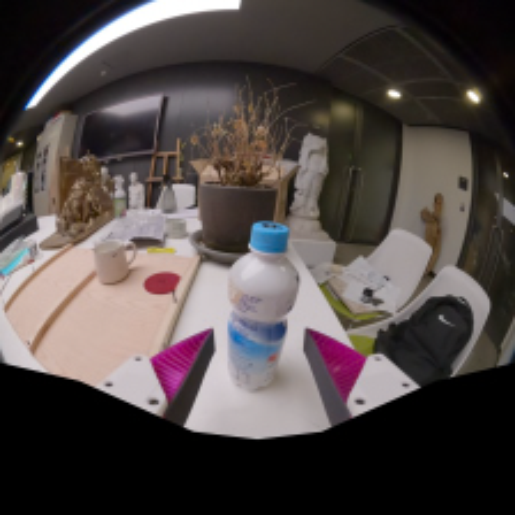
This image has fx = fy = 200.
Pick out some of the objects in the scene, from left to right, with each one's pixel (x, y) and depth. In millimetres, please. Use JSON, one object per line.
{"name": "white mug", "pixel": [111, 267], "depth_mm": 359}
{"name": "plastic bottle", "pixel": [120, 198], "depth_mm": 796}
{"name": "white statue", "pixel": [136, 191], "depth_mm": 2025}
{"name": "wooden easel", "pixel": [152, 180], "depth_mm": 2191}
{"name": "red round coaster", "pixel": [159, 283], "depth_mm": 406}
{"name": "white chair", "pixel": [185, 194], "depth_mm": 1782}
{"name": "plastic bottle", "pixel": [263, 286], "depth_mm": 157}
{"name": "white statue", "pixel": [304, 212], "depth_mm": 2297}
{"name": "white chair", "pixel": [403, 256], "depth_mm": 954}

